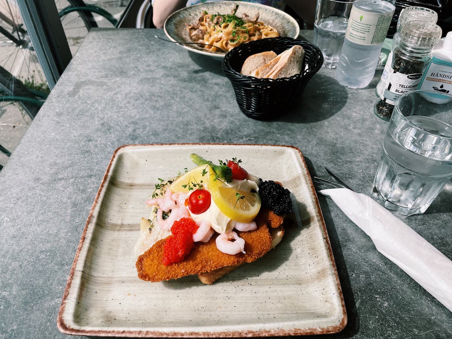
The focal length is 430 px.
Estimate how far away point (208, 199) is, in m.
0.479
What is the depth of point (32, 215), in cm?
55.1
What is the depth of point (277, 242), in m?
0.502
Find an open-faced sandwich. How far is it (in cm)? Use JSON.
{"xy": [209, 222], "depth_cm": 47.7}
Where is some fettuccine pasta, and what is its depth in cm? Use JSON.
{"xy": [228, 31], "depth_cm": 79.1}
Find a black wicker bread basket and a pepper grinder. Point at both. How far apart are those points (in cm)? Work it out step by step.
Black wicker bread basket: at (268, 89), depth ≈ 63.6 cm
Pepper grinder: at (407, 63), depth ≈ 60.9 cm
Offset across the image ≈ 19.6 cm
Depth offset = 63.6 − 60.9 = 2.7 cm
Distance = √(offset across the image² + depth offset²) = √(19.6² + 2.7²) = 19.8 cm
